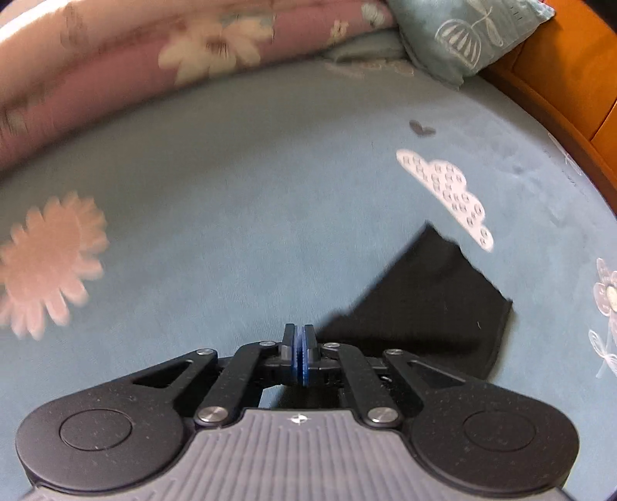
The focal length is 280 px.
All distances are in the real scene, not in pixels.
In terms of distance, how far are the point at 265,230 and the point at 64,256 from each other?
160 mm

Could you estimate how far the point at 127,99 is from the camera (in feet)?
0.783

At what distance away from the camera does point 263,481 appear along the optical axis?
36 mm

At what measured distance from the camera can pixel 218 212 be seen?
0.194 m

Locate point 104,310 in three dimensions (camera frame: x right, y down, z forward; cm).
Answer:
(-12.5, 3.0, 14.8)

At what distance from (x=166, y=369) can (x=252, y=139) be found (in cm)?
22.0

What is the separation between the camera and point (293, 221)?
0.645 ft

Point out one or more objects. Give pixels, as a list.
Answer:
- teal pillow (462,34)
- black garment (431,301)
- rolled pink flowered quilt (192,50)
- orange wooden headboard (570,69)

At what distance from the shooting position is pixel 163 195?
19.6 cm

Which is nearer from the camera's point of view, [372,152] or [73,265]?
[73,265]

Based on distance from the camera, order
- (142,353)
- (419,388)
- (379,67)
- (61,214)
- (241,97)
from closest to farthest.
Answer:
(419,388), (142,353), (61,214), (241,97), (379,67)

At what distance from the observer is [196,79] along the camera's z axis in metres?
0.268

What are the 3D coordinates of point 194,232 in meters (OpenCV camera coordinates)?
(-0.070, -0.022, 0.183)

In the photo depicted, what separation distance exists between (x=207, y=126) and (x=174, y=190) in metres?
0.089

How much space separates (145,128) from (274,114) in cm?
13.8

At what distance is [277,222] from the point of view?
0.195 m

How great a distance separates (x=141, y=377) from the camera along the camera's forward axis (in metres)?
0.065
